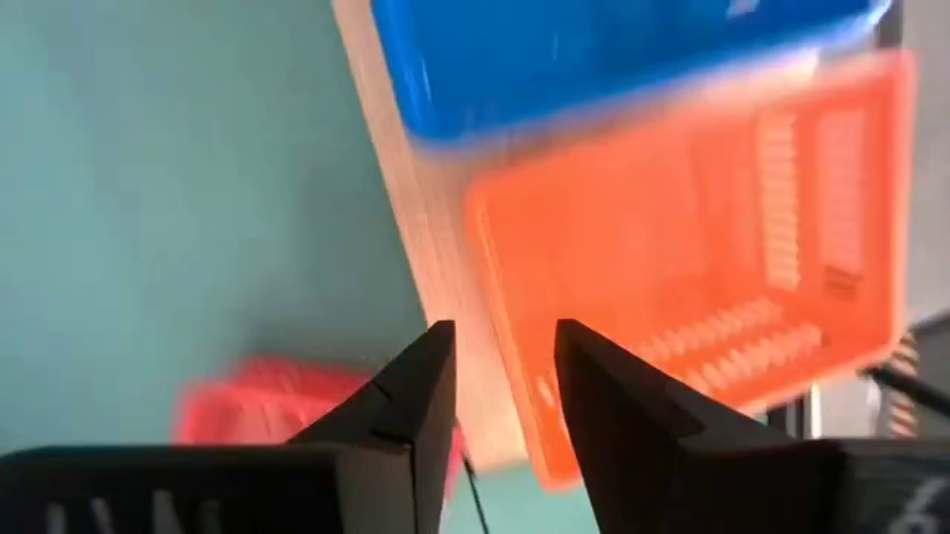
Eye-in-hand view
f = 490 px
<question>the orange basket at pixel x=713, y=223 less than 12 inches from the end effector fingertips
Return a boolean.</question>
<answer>true</answer>
